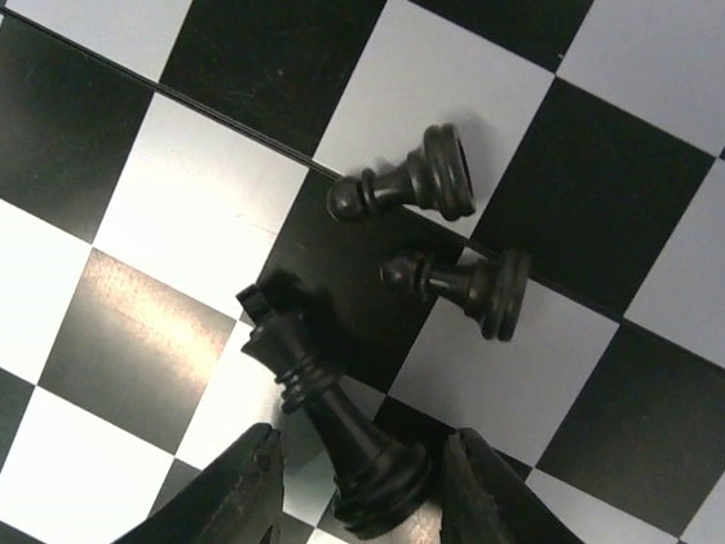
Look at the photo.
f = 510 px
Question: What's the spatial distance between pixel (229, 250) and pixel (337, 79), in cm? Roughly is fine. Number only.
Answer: 4

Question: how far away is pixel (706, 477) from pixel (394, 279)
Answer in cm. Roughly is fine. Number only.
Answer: 7

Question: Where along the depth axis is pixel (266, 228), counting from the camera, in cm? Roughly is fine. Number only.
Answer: 9

